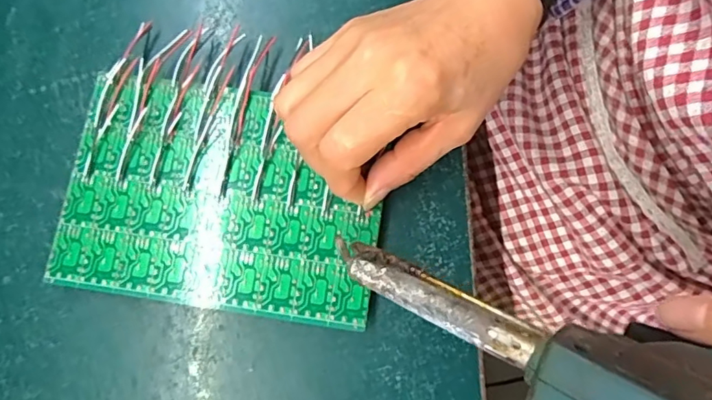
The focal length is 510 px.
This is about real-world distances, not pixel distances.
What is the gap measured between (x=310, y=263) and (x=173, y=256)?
0.234ft

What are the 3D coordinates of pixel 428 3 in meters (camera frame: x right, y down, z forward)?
(0.033, -0.091, 0.239)

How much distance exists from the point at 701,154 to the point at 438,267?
13.2cm

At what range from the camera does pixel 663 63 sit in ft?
0.744

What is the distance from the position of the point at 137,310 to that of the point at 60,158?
100 millimetres

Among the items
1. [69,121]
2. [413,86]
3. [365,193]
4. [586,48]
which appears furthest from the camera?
[586,48]

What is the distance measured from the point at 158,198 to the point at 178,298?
5.4cm

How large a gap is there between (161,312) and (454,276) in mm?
158

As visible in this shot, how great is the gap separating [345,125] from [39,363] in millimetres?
205

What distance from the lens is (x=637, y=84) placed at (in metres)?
0.298

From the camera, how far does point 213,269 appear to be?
0.869 feet

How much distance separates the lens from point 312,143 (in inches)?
9.24

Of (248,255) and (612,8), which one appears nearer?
(248,255)

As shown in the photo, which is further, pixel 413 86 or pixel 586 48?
pixel 586 48

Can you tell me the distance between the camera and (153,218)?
0.272 meters

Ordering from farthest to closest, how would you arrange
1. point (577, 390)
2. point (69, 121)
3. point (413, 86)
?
point (69, 121)
point (413, 86)
point (577, 390)

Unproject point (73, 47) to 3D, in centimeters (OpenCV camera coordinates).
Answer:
(-17.0, -9.1, 30.9)

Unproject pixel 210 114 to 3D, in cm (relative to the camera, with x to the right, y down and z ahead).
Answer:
(-8.0, -4.7, 28.2)

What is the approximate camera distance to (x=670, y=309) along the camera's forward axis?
0.201 m

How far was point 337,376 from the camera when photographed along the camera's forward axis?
266 millimetres

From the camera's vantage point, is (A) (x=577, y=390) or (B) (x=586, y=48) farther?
(B) (x=586, y=48)

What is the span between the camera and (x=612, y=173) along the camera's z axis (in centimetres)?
31.6

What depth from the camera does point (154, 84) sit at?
0.938 ft
